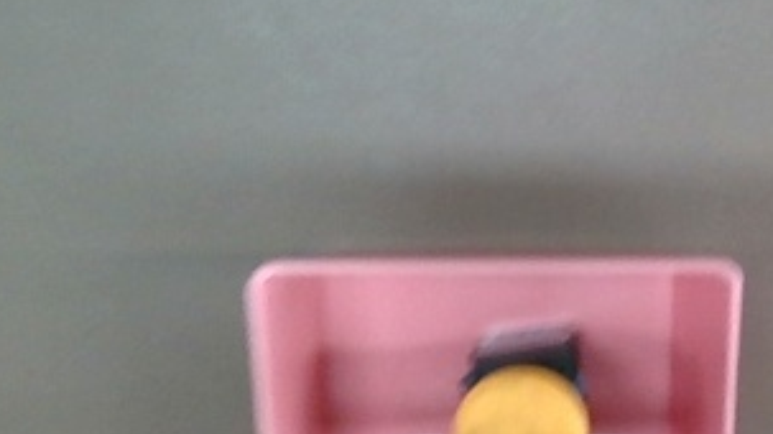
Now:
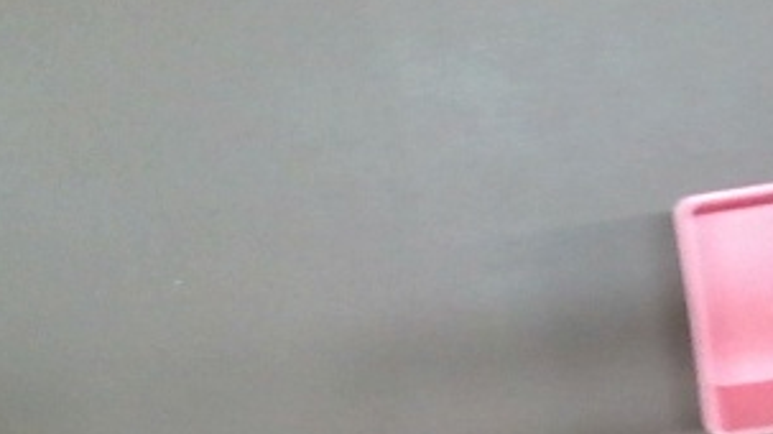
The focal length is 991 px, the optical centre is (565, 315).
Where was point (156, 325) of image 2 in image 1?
out of view
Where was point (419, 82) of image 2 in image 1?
out of view
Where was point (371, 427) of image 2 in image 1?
out of view
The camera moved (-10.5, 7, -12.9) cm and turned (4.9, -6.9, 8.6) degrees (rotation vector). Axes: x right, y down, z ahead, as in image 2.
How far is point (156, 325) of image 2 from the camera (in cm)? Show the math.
Match in image 1: out of view, so can't triangulate
Depth by eye ≈ 50.7 cm
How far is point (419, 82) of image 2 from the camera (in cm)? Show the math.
Match in image 1: out of view, so can't triangulate
Depth by eye ≈ 48.9 cm
